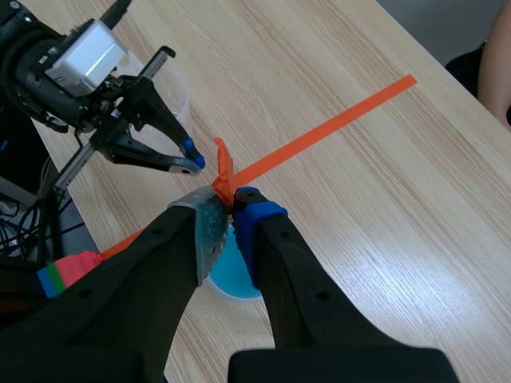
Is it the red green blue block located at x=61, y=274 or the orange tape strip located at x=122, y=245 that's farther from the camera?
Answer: the orange tape strip
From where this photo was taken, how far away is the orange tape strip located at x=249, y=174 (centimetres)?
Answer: 43.0 centimetres
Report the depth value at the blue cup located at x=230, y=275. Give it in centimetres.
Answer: 36.4 centimetres
